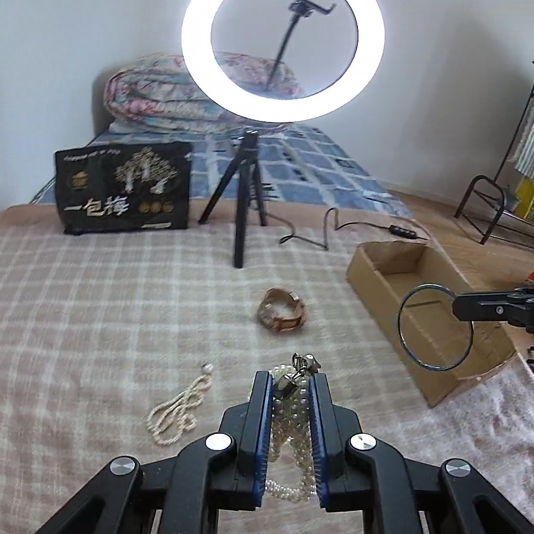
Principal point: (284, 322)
Prompt: The camera defines the axes x forward, y left, z up. What's the position of the brown-strapped watch relative to it in inches?
Response: (15.0, 1.0, -0.6)

